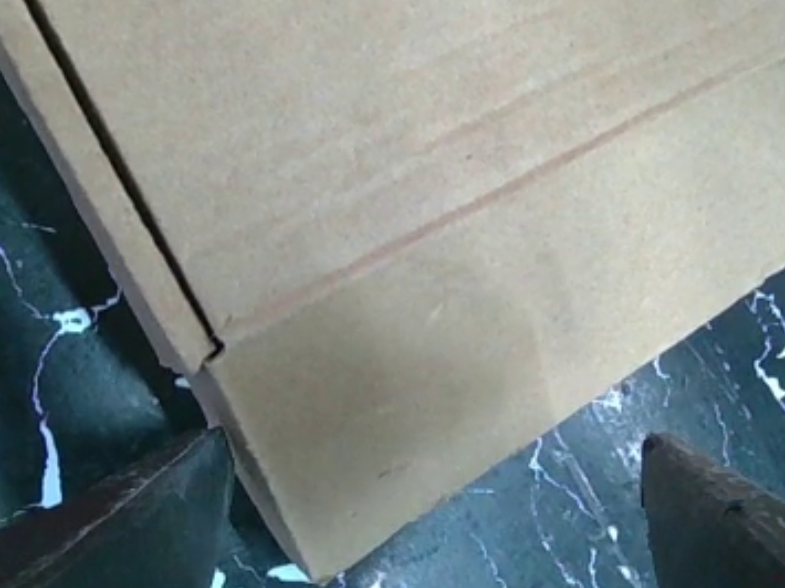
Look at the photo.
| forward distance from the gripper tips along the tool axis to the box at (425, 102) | 0.041 m |
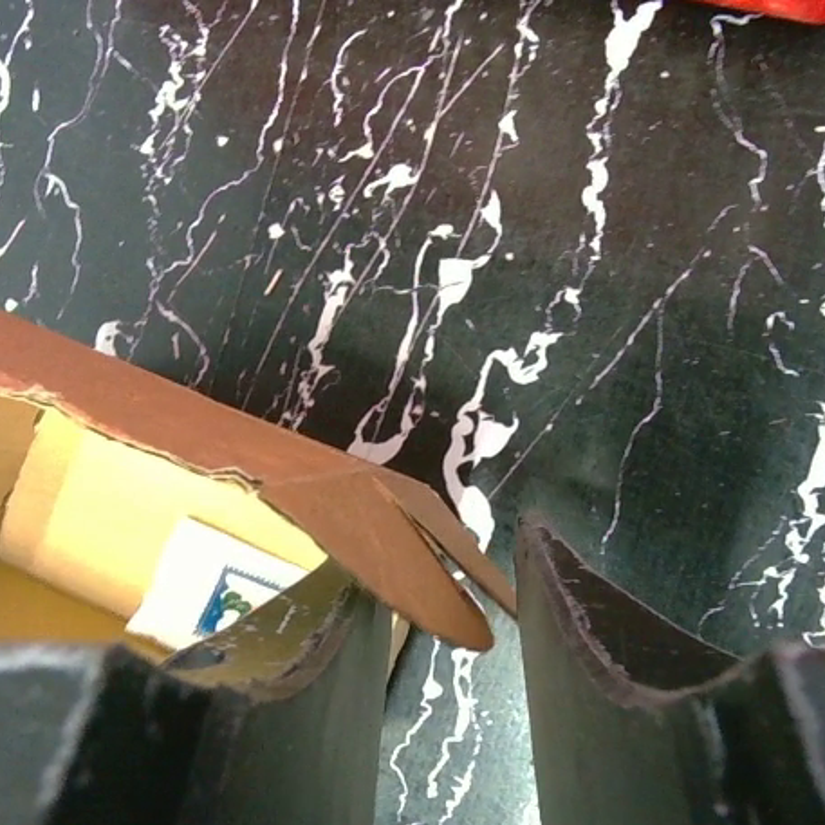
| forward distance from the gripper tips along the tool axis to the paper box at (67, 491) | 0.094 m |
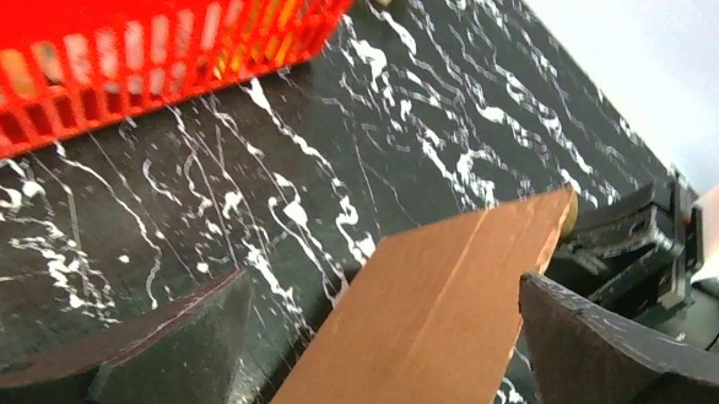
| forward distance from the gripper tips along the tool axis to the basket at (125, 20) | 0.157 m |
